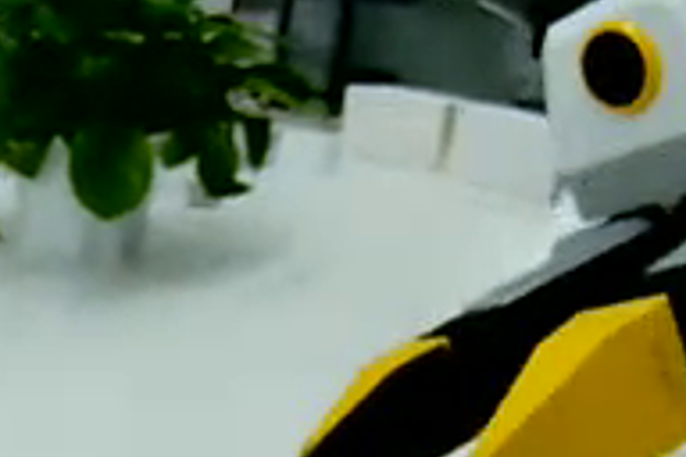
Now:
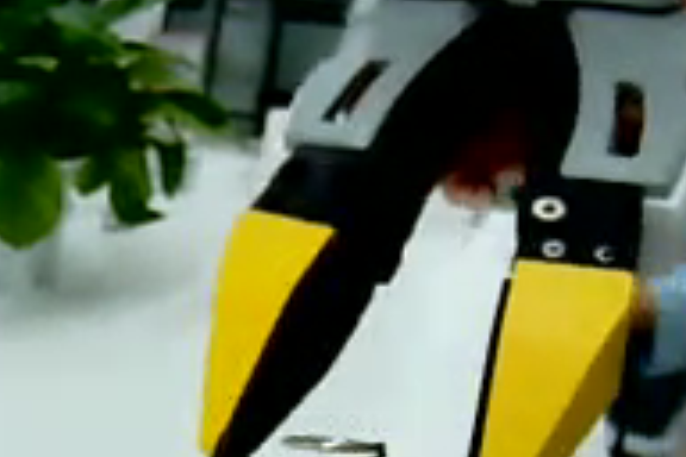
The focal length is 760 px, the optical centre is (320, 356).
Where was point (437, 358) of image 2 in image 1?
hidden
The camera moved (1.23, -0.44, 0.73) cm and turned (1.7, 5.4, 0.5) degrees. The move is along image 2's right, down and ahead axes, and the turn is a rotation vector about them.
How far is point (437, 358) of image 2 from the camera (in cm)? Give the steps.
Match in image 1: hidden, so can't triangulate
Estimated depth ≈ 71.5 cm
